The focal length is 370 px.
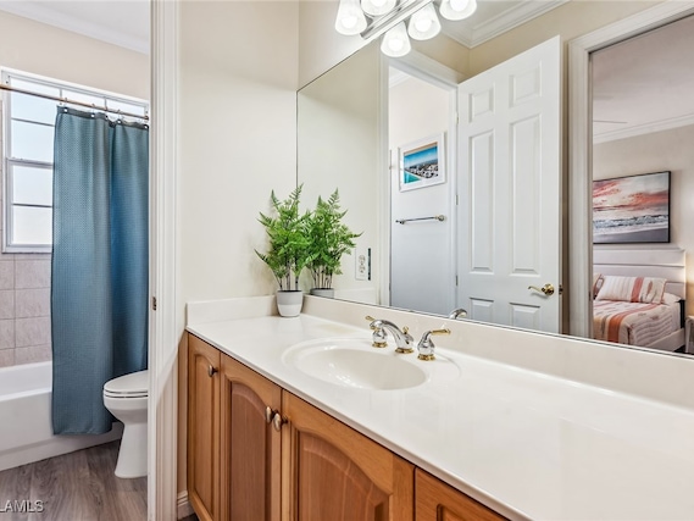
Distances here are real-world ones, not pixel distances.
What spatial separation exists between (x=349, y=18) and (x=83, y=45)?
215 cm

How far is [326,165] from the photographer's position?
68.7 inches

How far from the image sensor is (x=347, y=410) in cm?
65

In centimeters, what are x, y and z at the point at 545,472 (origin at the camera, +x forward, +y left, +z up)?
(46, -25, -27)

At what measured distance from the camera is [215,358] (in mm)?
1219

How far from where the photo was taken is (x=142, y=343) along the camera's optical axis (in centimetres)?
227

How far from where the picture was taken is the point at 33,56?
2374 millimetres

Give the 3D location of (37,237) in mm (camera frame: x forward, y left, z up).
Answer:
(2447, 2044, 153)

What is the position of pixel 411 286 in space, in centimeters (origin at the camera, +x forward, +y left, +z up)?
(134, -24, -9)

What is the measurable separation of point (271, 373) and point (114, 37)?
2.90 meters

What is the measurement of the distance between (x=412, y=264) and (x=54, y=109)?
269 centimetres

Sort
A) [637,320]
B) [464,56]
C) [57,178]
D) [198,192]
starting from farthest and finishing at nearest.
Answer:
[57,178]
[198,192]
[464,56]
[637,320]

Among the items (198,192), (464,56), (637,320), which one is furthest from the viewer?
(198,192)

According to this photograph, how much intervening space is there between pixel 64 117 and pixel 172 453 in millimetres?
1898

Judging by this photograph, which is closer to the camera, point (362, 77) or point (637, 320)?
point (637, 320)

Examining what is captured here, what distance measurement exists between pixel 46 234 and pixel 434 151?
2616 millimetres

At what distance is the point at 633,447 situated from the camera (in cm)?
54

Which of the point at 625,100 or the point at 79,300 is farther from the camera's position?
the point at 79,300

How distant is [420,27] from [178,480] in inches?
76.6

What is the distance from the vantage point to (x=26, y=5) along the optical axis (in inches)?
90.0

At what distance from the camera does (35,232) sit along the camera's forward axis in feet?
8.04

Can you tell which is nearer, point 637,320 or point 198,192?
point 637,320

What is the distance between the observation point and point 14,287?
2319mm
